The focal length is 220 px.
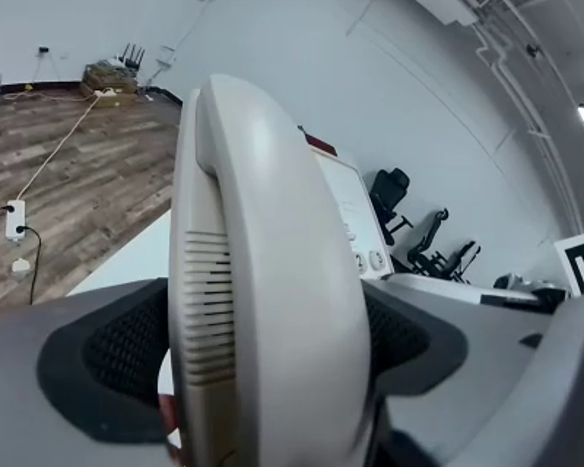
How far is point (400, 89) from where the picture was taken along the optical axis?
2.135m

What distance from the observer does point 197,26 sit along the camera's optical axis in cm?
177.1

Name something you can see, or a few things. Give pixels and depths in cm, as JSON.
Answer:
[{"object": "telephone", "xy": [263, 292], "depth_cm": 6.6}]

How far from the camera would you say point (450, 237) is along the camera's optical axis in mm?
3085

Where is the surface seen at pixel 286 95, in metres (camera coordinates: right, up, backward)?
(-0.027, 1.610, -2.258)

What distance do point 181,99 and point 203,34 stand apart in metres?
0.915

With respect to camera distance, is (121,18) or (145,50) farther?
(145,50)

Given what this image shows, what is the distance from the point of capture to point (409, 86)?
6.905 feet

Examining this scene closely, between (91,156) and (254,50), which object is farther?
(254,50)

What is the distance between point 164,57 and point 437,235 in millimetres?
4457

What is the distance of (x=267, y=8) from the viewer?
168.6 centimetres

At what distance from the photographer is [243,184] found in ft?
0.216

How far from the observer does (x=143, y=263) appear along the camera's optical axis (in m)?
0.316

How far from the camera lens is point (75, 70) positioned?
41.06 inches

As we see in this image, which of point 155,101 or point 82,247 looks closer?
point 82,247

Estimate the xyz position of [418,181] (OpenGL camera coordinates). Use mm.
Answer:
(1676, 609, -2699)

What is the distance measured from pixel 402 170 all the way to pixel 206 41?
2984mm

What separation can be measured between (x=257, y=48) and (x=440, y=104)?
2344mm
